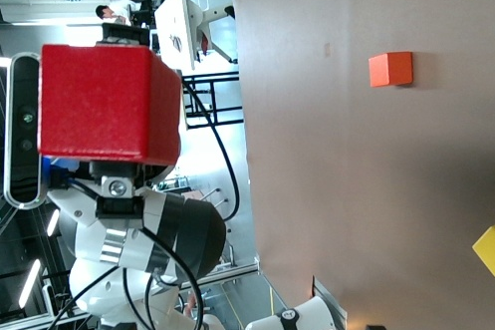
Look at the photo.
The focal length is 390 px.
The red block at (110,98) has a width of 6.5 cm.
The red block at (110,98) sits 17.0 cm from the camera.
